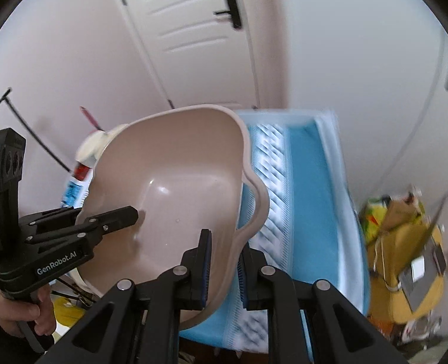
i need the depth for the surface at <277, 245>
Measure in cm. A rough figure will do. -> 23cm
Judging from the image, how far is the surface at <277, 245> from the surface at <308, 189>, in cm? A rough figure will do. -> 10cm
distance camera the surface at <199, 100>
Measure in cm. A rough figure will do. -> 142cm
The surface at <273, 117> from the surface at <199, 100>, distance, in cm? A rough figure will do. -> 126cm
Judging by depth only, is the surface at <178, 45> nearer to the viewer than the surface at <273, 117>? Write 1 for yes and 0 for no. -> 0
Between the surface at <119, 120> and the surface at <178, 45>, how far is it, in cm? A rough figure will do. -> 67cm
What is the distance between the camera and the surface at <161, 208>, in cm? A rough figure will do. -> 16cm
